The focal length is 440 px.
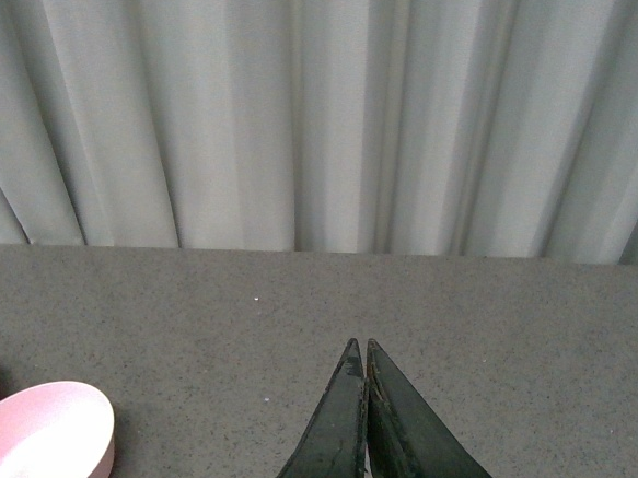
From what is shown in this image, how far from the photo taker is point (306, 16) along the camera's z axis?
20.43 inches

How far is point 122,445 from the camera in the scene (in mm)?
377

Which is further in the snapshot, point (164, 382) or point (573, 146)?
point (573, 146)

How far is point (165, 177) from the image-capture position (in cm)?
61.4

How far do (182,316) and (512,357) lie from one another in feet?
1.260

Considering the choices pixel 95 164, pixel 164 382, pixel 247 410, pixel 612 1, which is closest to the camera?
pixel 247 410

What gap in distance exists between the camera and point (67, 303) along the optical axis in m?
0.545

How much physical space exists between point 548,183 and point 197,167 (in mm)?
484

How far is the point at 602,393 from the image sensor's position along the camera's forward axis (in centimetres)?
43.3

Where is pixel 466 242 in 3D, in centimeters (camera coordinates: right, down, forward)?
(23.4, 0.6, 69.3)

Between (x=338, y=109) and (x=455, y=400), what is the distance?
36.8cm

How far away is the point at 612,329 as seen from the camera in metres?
0.515

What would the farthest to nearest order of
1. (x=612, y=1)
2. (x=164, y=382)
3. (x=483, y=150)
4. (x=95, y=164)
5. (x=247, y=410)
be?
(x=483, y=150) > (x=95, y=164) > (x=612, y=1) > (x=164, y=382) > (x=247, y=410)

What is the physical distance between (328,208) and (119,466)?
1.338 feet

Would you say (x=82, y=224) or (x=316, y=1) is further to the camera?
(x=82, y=224)

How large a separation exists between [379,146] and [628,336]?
0.381m

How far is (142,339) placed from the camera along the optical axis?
19.33 inches

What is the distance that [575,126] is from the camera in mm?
563

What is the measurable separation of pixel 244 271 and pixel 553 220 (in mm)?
474

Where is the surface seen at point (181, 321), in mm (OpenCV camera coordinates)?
(-166, 99, 518)

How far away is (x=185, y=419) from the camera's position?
15.75 inches

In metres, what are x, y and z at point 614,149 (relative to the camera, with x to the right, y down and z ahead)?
(0.396, -0.120, 0.585)

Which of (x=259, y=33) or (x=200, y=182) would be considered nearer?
(x=259, y=33)
